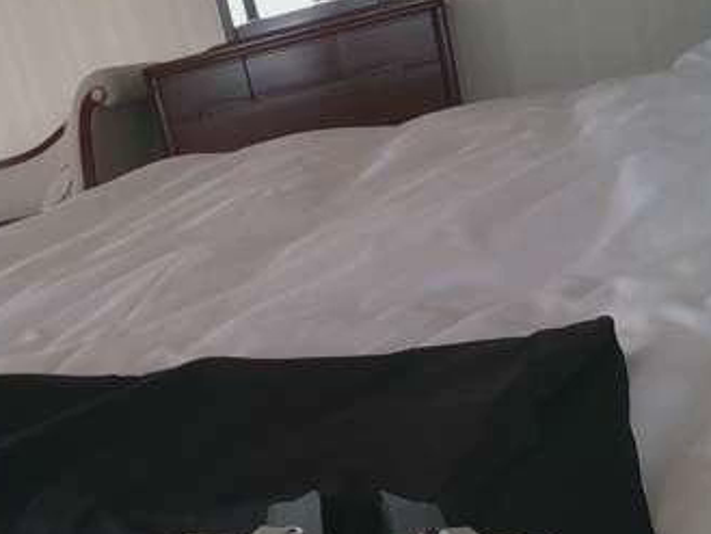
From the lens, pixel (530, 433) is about 34 cm away.
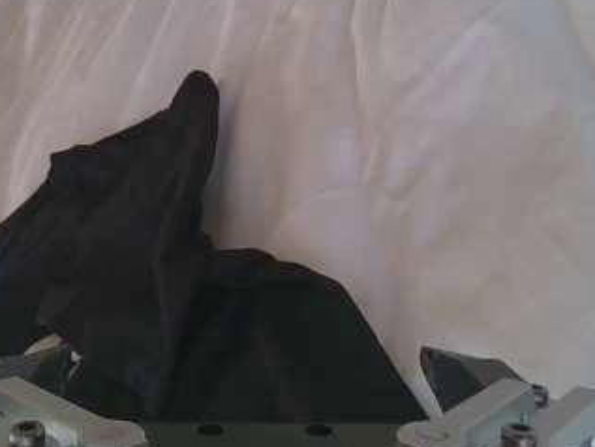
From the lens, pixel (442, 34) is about 39 cm away.
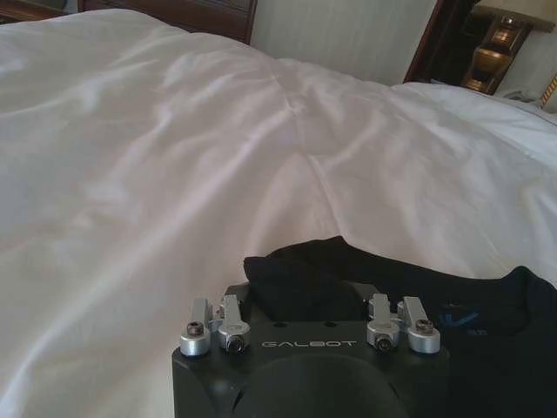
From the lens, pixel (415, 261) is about 30 cm away.
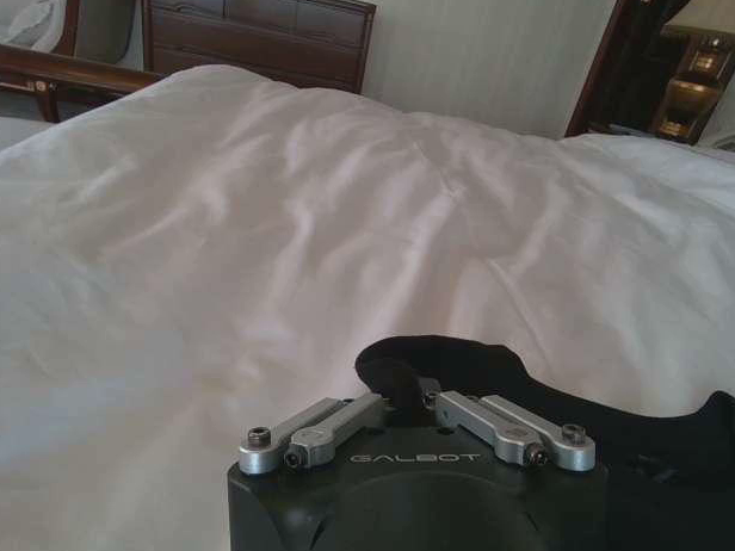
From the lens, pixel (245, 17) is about 239 cm away.
